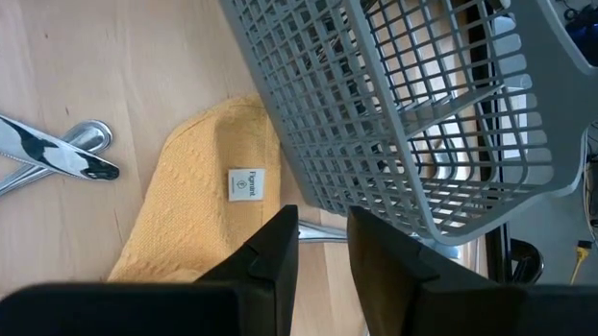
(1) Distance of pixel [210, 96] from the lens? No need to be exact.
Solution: Around 0.24 m
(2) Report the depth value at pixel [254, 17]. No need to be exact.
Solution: Around 0.21 m
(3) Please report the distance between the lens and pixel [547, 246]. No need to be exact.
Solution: Around 2.23 m
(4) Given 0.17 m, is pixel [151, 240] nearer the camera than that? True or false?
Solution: False
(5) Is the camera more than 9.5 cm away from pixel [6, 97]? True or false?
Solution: True
